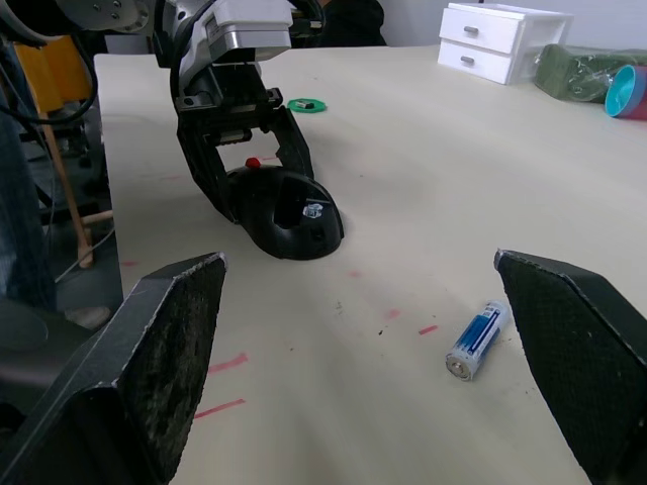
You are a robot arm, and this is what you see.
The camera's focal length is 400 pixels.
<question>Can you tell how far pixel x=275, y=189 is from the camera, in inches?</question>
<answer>9.8in</answer>
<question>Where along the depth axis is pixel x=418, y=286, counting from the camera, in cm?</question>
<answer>22.2cm</answer>
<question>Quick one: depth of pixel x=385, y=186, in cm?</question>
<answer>32.3cm</answer>
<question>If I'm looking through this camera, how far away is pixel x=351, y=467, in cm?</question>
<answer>13.7cm</answer>
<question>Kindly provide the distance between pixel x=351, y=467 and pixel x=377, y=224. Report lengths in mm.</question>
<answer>167mm</answer>
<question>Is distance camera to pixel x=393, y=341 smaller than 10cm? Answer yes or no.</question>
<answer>No</answer>
